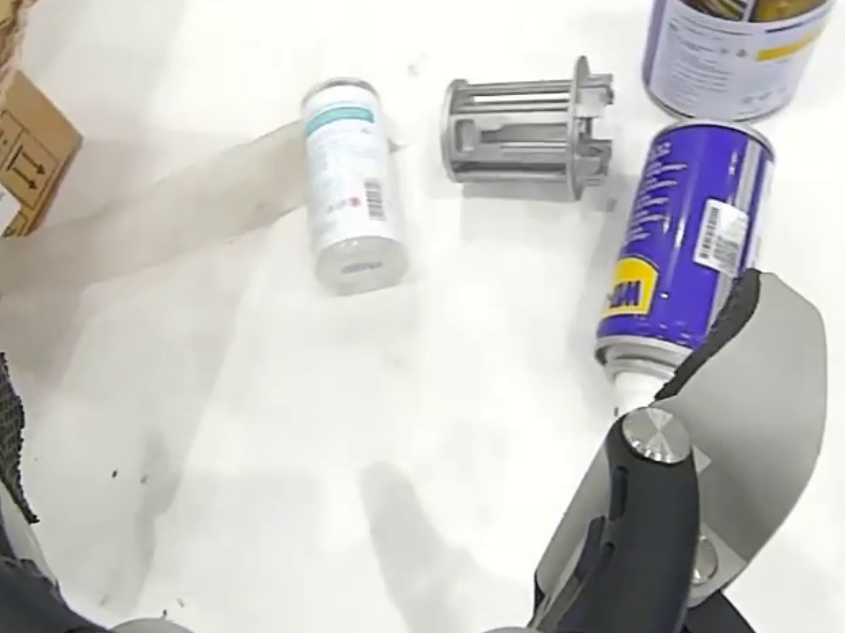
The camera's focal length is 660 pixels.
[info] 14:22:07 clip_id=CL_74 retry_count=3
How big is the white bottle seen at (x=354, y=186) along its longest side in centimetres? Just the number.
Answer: 10.0
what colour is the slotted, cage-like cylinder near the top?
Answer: it's a metallic-looking grey.
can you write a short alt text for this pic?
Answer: a robot gripper over a white surface with a few cans, a white cylindrical container and a grey cage-like part.
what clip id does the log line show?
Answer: the clip id in the log is CL_74.
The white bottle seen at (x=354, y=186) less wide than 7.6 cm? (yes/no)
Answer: Yes
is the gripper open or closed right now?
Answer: it's wide open
